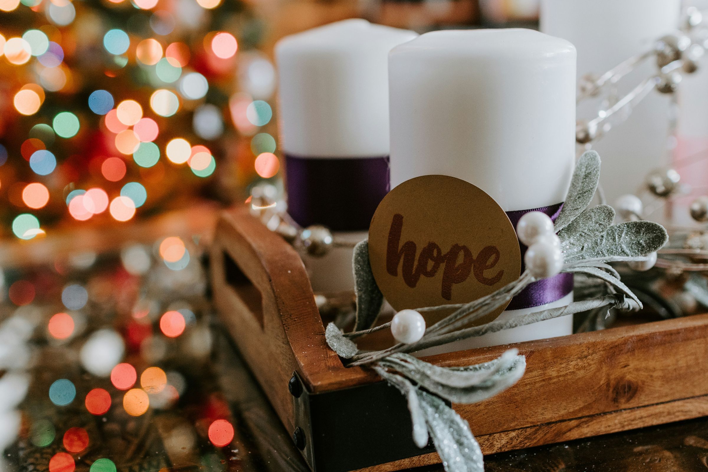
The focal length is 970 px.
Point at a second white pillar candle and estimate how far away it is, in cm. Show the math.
Position in the image: (488, 125)
Endpoints: (459, 32), (553, 334)
Size in the image = √((553 - 459)² + (334 - 32)²) = 316 px
Physical size ≈ 12.6 cm
Depth = focal length × physical size / size in the image = 970 × 12.6 / 316 = 38.7 cm
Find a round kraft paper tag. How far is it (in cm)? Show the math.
Position in the image: (441, 245)
Endpoints: (369, 233), (520, 257)
Size in the image = √((520 - 369)² + (257 - 233)²) = 153 px
Physical size ≈ 6.2 cm
Depth = focal length × physical size / size in the image = 970 × 6.2 / 153 = 39.3 cm
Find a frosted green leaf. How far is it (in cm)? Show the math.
Position in the image: (365, 288)
Endpoints: (361, 241), (368, 328)
Size in the image = √((368 - 361)² + (328 - 241)²) = 87 px
Physical size ≈ 3.8 cm
Depth = focal length × physical size / size in the image = 970 × 3.8 / 87 = 42.4 cm
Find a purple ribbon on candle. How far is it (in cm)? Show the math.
Position in the image: (543, 285)
Endpoints: (537, 209), (540, 305)
Size in the image = √((540 - 537)² + (305 - 209)²) = 96 px
Physical size ≈ 3.9 cm
Depth = focal length × physical size / size in the image = 970 × 3.9 / 96 = 39.4 cm
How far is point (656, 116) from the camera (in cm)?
51.1
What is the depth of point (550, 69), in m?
0.38
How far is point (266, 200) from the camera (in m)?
0.57
